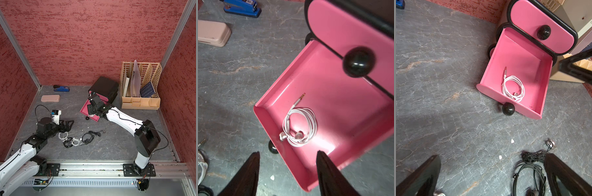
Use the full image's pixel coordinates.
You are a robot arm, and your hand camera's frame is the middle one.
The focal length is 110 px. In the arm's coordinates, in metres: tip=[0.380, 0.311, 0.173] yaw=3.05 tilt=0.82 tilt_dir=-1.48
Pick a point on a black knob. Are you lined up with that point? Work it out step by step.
Black knob: pixel (359, 61)
Going straight down, the gripper lands at: (299, 147)
Offset right in the picture ≈ 0.072 m
Offset up in the picture ≈ 0.081 m
Picture right, in the arm's axes = (cos(yaw), sin(yaw)) = (cos(3.05), sin(3.05)) = (-0.996, 0.091)
Picture up, in the arm's axes = (-sin(yaw), cos(yaw)) = (-0.091, -0.996)
Move = offset right * picture right + offset up * picture up = 0.072 * (-0.996, 0.091) + 0.081 * (-0.091, -0.996) = (-0.079, -0.074) m
New position = tip + move = (0.380, 0.311) + (-0.079, -0.074) = (0.301, 0.237) m
Distance to move = sqrt((-0.079)^2 + (-0.074)^2) = 0.108 m
Lined up (within 0.02 m)? 0.108 >= 0.02, so no
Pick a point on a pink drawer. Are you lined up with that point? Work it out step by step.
Pink drawer: pixel (343, 105)
Going straight down, the gripper lands at: (299, 147)
Offset right in the picture ≈ 0.081 m
Offset up in the picture ≈ 0.066 m
Picture right, in the arm's axes = (cos(yaw), sin(yaw)) = (cos(3.05), sin(3.05)) = (-0.996, 0.091)
Picture up, in the arm's axes = (-sin(yaw), cos(yaw)) = (-0.091, -0.996)
Move = offset right * picture right + offset up * picture up = 0.081 * (-0.996, 0.091) + 0.066 * (-0.091, -0.996) = (-0.087, -0.058) m
New position = tip + move = (0.380, 0.311) + (-0.087, -0.058) = (0.293, 0.253) m
Distance to move = sqrt((-0.087)^2 + (-0.058)^2) = 0.105 m
Lined up (within 0.02 m)? 0.105 >= 0.02, so no
